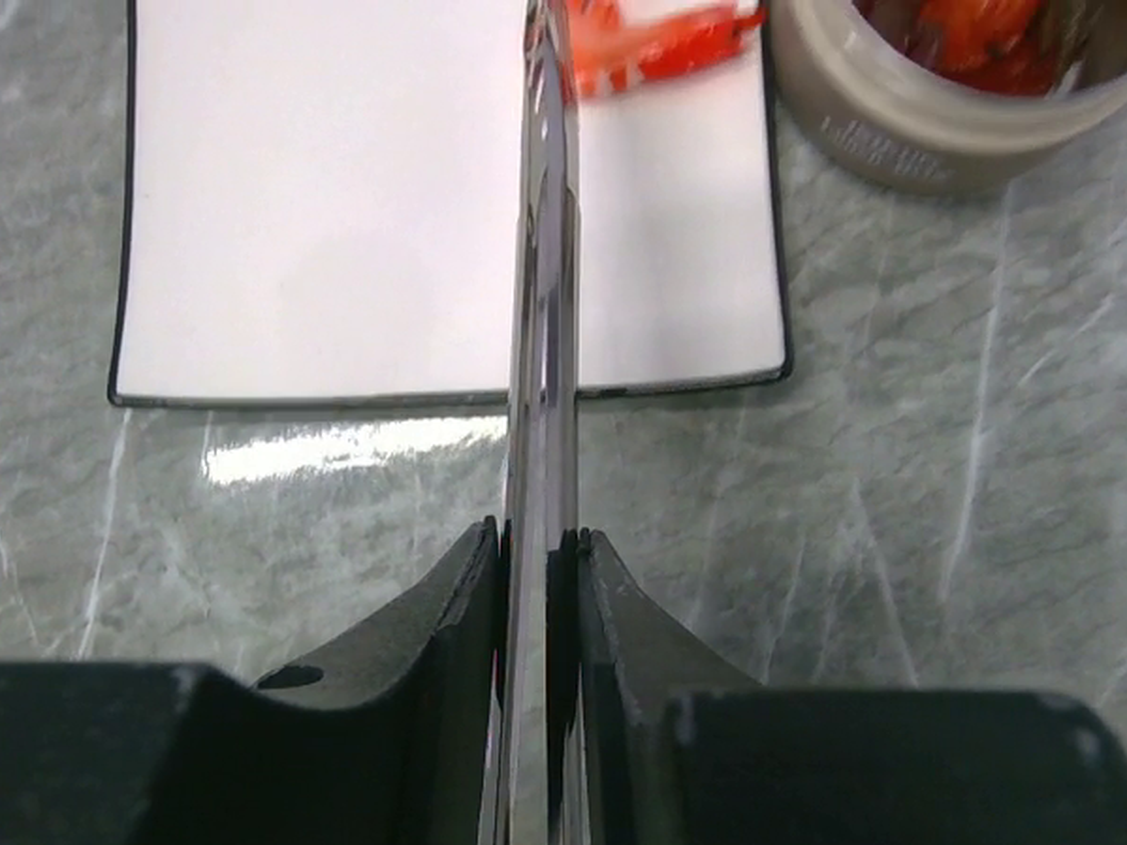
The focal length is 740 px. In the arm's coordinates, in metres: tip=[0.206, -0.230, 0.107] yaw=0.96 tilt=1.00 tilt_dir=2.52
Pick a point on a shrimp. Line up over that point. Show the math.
Shrimp: pixel (618, 55)
Where the gripper would land: (548, 543)
Offset right in the picture ≈ 0.021 m
Offset up in the picture ≈ 0.159 m
Picture right, in the arm's axes = (cos(yaw), sin(yaw)) = (cos(0.96), sin(0.96)) = (0.574, 0.819)
Picture up, in the arm's axes = (-sin(yaw), cos(yaw)) = (-0.819, 0.574)
Move = offset right × picture right + offset up × picture up = 0.021 × (0.574, 0.819) + 0.159 × (-0.819, 0.574) = (-0.118, 0.108) m
New position = tip + move = (0.206, -0.230) + (-0.118, 0.108) = (0.088, -0.122) m
Length of the move = √((-0.118)² + 0.108²) = 0.160 m
Lined up already (within 0.02 m)? 0.160 ≥ 0.02, so no
